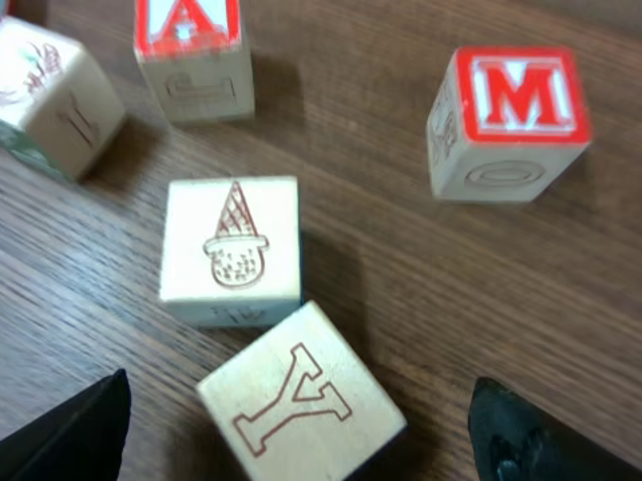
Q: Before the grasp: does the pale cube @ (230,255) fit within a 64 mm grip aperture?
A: Yep.
